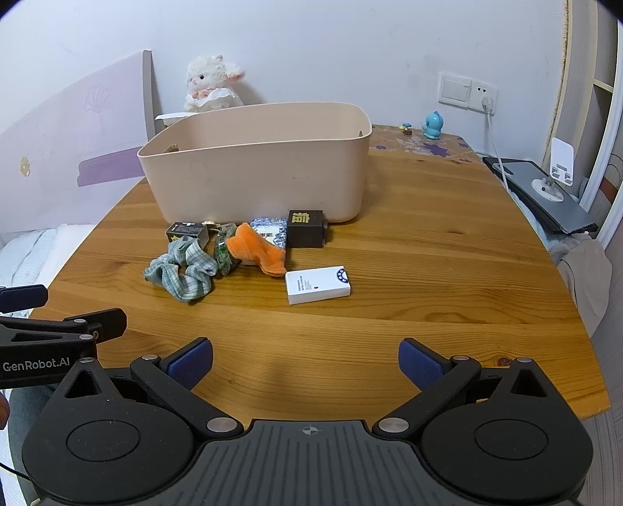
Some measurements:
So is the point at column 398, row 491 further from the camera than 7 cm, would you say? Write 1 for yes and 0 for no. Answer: 0
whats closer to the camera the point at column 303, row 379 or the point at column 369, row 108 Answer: The point at column 303, row 379
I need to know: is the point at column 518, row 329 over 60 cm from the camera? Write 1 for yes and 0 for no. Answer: 0
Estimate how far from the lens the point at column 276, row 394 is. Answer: 21.5 cm
